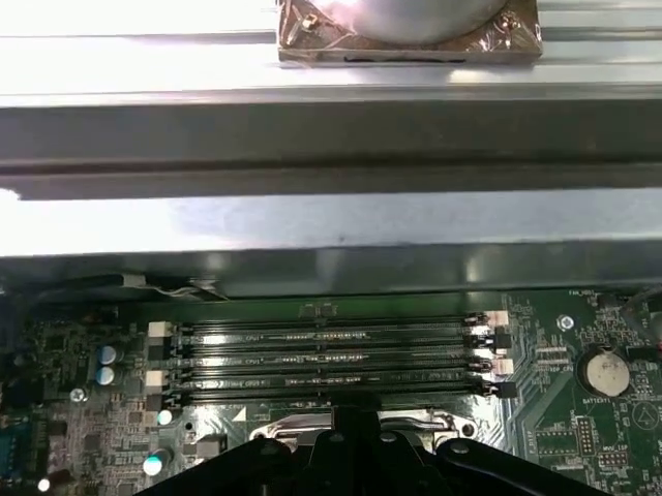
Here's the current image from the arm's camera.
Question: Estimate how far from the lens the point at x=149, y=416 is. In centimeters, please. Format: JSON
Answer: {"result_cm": 18.4}

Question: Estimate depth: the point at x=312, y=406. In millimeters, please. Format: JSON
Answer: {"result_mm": 187}

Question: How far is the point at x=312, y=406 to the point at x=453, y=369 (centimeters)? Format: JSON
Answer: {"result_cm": 6.8}

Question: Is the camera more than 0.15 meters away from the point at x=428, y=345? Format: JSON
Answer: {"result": true}

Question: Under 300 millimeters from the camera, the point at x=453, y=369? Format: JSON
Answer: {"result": true}

